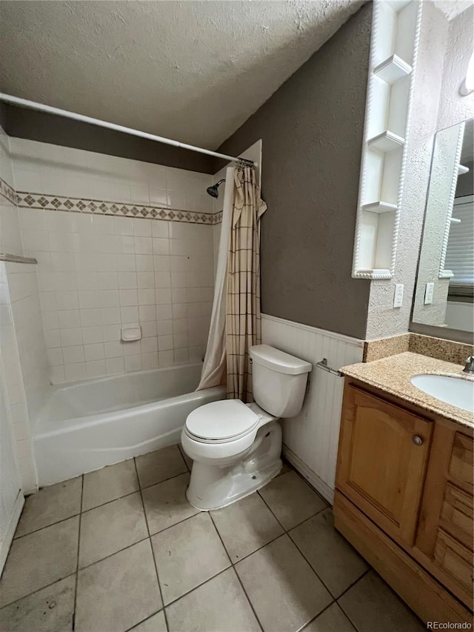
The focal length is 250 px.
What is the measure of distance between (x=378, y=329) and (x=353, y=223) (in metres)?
0.50

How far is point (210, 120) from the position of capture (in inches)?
69.2

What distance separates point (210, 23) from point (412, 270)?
4.65ft

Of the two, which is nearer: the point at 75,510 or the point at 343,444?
the point at 343,444

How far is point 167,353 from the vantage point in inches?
92.7

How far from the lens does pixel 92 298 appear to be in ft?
6.56

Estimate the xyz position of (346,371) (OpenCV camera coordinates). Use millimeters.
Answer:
(451, 229, 1036)

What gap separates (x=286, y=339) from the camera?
1.58m

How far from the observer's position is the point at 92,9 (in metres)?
1.01

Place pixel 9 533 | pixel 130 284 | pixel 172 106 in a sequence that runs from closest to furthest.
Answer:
pixel 9 533 < pixel 172 106 < pixel 130 284

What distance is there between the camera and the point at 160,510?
1313mm

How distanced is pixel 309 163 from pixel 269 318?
927 millimetres

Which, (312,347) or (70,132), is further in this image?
(70,132)

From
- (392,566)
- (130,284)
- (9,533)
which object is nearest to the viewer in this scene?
(392,566)

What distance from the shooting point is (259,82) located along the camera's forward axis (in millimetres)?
1412

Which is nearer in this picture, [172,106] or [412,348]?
[412,348]

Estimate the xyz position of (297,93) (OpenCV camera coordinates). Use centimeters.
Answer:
(32, -119, 134)

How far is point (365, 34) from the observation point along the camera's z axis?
3.36 ft

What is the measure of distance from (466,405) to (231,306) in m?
1.29

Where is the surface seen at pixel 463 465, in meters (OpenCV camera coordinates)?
(0.64, 0.42, 0.71)

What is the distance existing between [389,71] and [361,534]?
1.89 meters

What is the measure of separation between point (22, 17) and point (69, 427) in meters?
1.95

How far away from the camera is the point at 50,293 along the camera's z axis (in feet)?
6.12
